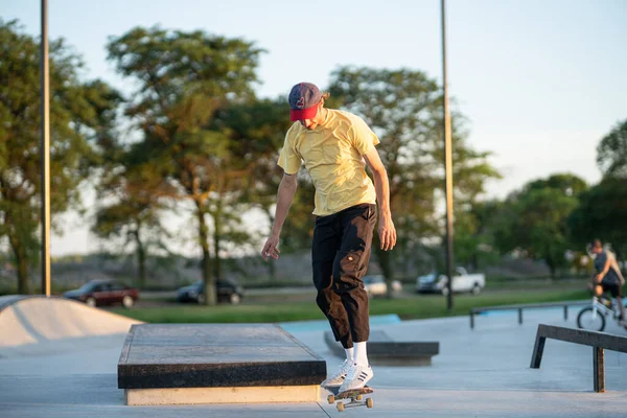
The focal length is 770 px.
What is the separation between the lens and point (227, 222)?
38000mm

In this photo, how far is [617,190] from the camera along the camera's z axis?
3825 cm

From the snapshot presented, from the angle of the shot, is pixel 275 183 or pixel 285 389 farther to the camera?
pixel 275 183

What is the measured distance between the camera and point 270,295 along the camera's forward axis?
4919 centimetres

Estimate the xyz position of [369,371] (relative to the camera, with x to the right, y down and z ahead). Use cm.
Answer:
(35, 101, 477)

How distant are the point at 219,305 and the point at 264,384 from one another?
34.9 m

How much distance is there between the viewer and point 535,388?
5719mm

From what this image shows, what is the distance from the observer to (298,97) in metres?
4.71

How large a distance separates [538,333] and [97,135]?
106ft

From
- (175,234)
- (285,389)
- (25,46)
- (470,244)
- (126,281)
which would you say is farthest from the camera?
(470,244)

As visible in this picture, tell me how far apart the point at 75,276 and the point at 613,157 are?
3168 cm

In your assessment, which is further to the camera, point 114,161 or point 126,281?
point 126,281

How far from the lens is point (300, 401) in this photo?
4.84 meters

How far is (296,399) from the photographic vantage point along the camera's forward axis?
4.85 m

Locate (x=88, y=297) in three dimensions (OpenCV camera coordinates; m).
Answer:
(-11.07, 4.34, 37.62)

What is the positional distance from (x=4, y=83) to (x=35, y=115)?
1.79 m

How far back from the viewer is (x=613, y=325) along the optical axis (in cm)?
1619

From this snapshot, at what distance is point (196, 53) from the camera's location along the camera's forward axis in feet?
120

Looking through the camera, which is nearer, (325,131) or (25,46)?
(325,131)

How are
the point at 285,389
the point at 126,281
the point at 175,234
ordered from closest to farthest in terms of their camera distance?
1. the point at 285,389
2. the point at 175,234
3. the point at 126,281

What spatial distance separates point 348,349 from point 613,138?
38.4 meters

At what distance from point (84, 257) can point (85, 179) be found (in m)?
15.1

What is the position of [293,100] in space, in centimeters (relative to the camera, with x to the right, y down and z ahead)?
(-13, -67, 473)
